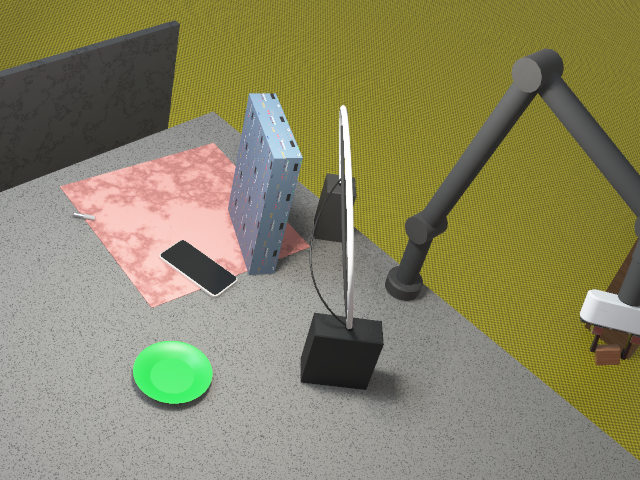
In terms of distance from the camera, by what margin does the phone at (198, 268) exceed the block at (607, 354)?
0.26 m.
From where this photo was taken, how far away is point (634, 209)?
1.52 m.
Compute the norm of the vector from the phone at (198, 268) to the box at (263, 182).
0.25 m.
In the actual world, the block at (607, 354) is how far from the plate at (172, 372)?
0.78 m.
How far is point (445, 266) from point (157, 375)?
1.78 m.
Please report the distance between the lens and point (157, 375).
1.67 m.
Which is nearer to the camera, would you say: point (527, 200) or the plate at (172, 372)?
The plate at (172, 372).
